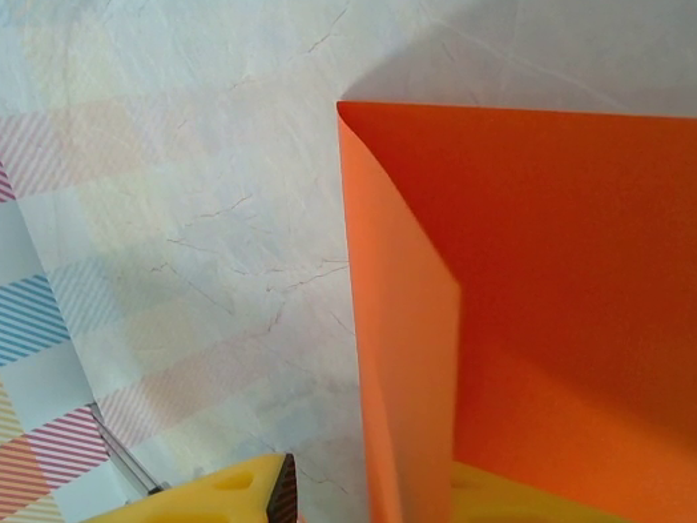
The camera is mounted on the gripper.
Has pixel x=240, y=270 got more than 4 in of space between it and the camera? Yes
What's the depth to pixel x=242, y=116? Around 16.0 cm
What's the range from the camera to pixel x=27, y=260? Around 57.5 cm
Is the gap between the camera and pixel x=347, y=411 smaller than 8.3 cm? No
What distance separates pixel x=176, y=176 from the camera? Around 21.2 cm
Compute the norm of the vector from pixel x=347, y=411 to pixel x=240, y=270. Around 6.6 cm
